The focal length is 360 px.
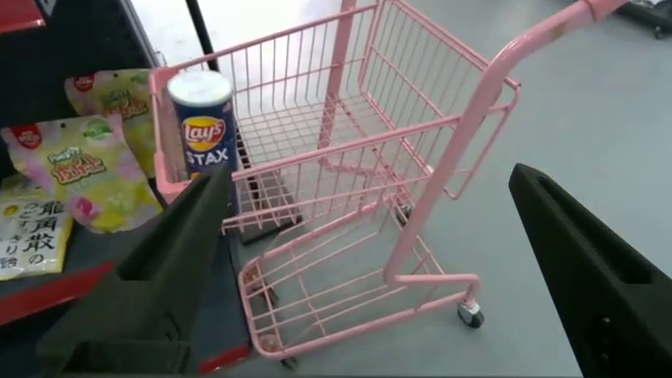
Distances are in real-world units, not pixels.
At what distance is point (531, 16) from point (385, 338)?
240.6 cm

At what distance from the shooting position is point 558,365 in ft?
3.30

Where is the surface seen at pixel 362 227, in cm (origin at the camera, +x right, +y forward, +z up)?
(8.8, 126.3, -13.5)

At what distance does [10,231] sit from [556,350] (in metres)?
1.31

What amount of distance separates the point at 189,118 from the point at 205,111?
0.068 ft

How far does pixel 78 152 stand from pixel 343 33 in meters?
0.51

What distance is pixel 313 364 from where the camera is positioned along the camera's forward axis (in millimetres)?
1015

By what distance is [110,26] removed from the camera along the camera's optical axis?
0.63 metres

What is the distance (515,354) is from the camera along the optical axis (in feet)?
3.37

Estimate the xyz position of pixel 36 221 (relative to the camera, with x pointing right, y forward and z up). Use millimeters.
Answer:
(-522, 639, -56)

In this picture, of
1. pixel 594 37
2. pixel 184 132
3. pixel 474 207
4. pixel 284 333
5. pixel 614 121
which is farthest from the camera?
pixel 594 37

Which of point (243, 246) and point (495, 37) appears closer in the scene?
point (243, 246)

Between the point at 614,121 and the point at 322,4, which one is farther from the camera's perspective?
the point at 322,4

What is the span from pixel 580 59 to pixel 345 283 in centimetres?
189.4

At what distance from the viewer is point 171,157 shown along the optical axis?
0.50m

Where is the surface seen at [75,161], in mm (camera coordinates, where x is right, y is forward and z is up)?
(-400, 563, 43)

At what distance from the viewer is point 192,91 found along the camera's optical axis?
1.277 ft

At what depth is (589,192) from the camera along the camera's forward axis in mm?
1411

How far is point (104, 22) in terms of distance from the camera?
620 mm

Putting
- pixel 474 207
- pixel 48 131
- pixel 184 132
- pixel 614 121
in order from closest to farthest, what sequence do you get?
pixel 184 132, pixel 48 131, pixel 474 207, pixel 614 121

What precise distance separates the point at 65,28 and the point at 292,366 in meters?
0.89

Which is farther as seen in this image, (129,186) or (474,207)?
(474,207)

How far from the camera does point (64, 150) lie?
0.56 meters
